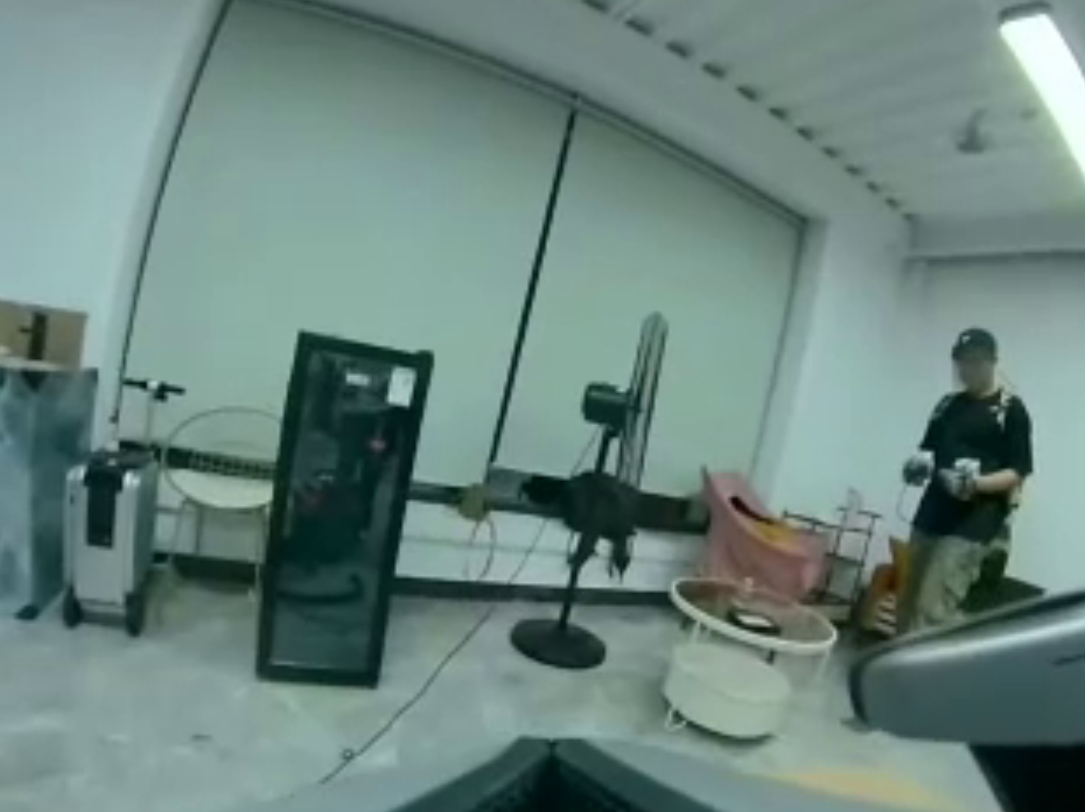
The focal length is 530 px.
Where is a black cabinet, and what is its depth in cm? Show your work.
Location: (344, 509)
Edge pixels: (271, 503), (399, 525)
Apparent span = √((399 - 271)² + (525 - 503)²) = 130 px
Physical span ≈ 37.9 cm
Depth = focal length · physical span / apparent span = 530 · 37.9 / 130 = 154.5 cm
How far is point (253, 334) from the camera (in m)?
2.132
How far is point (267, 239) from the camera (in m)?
2.069
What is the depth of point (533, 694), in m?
1.824
